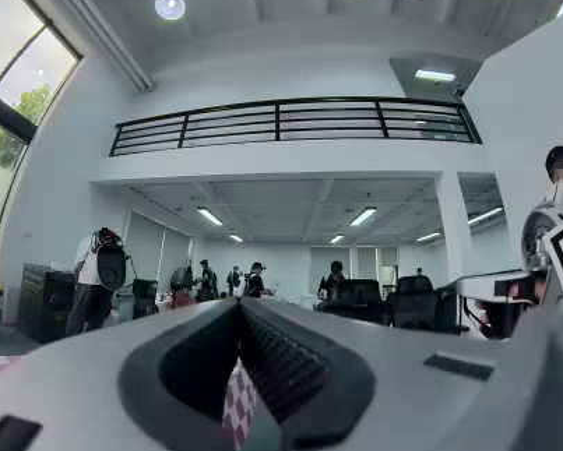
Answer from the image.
Please tell me the depth of the spot at [302, 198] as seen from the camera. -> Maybe 396 cm.
Guess how far the spot at [222, 190] is from the lens. -> 360 cm.
Is distance camera to the spot at [208, 151] smaller than 100 cm? True or false? -> False
From this vantage point, how far off is the spot at [355, 147]? -> I'd say 250 cm.
distance from camera to the spot at [263, 193]? -> Around 370 cm.
Estimate depth: the spot at [322, 219]. -> Roughly 519 cm from the viewpoint.
distance the spot at [222, 190] and the spot at [322, 219] -> ~262 cm
Say how far the spot at [302, 198] is from the spot at [208, 151]. -> The distance is about 201 cm.
